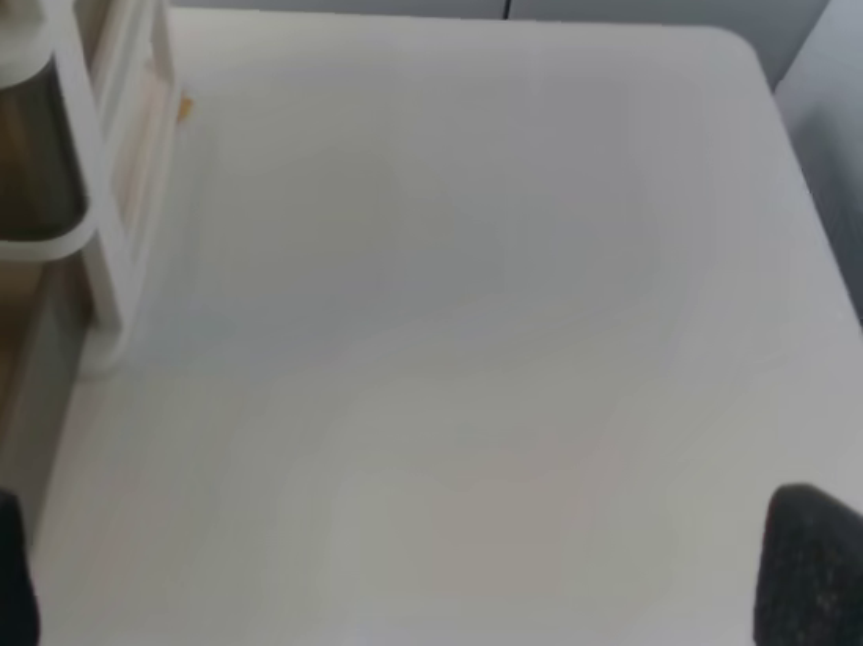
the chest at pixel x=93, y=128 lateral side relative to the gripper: Left.
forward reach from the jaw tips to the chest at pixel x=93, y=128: 28 cm.
